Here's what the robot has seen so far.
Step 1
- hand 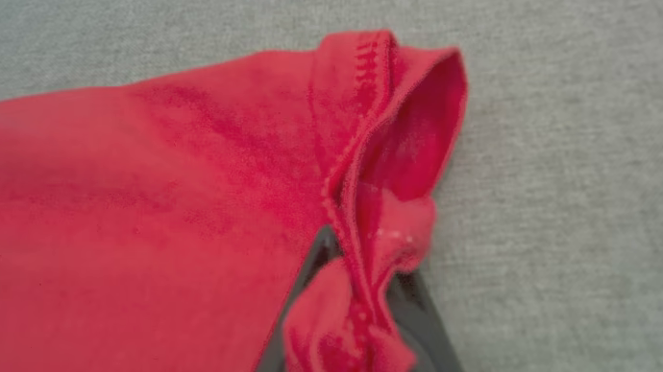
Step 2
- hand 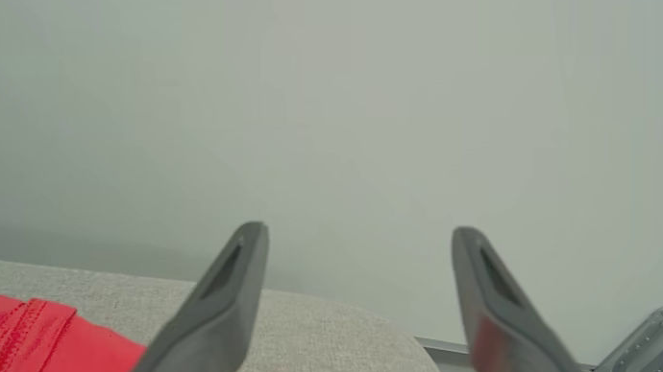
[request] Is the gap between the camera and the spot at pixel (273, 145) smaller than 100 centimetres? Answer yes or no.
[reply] Yes
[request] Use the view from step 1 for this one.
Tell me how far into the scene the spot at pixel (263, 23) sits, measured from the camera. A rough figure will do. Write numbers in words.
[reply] Fifteen centimetres
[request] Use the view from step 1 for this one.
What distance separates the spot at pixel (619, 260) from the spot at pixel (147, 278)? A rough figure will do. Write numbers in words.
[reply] Ten centimetres
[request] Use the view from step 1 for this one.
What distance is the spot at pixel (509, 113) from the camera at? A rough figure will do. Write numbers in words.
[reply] Eleven centimetres
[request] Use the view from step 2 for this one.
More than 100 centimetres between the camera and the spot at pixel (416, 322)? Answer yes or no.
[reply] No
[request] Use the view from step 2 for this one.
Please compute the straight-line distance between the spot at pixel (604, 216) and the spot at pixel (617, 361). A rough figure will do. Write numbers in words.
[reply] Twenty-nine centimetres
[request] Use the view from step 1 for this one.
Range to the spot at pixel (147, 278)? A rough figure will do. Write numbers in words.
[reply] Ten centimetres
